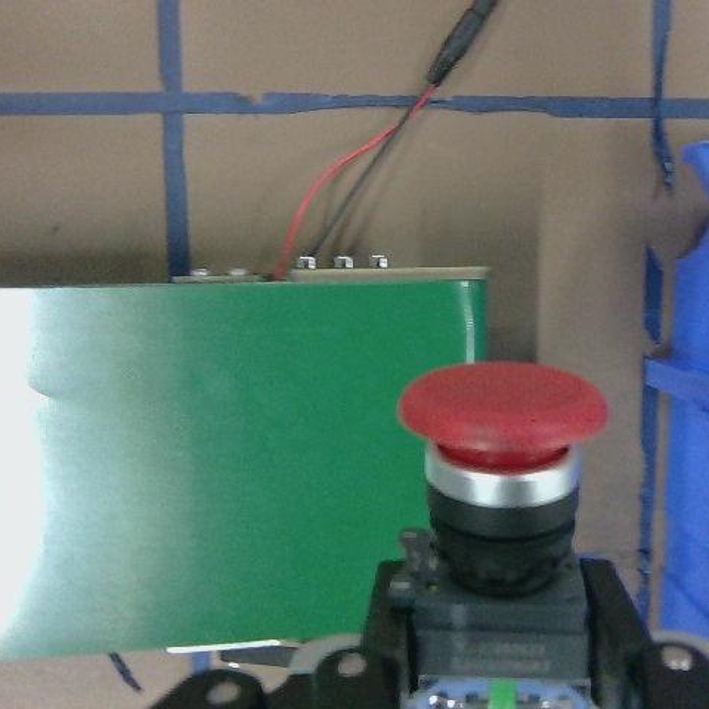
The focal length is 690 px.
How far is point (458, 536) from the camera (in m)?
0.134
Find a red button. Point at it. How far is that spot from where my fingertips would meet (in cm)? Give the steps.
Where the fingertips would meet: at (493, 601), depth ≈ 16.0 cm
Red button: at (504, 417), depth ≈ 12.9 cm
Ahead = object depth - fingertip depth = 12.9 - 16.0 = -3.1 cm
Right of the fingertips ≈ 0.0 cm
Down from the fingertips ≈ -4.6 cm
Distance = sqrt(ahead^2 + right^2 + down^2) = sqrt((-3.1)^2 + 0.0^2 + (-4.6)^2) = 5.5 cm
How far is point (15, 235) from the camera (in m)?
0.322
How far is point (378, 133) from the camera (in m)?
0.334
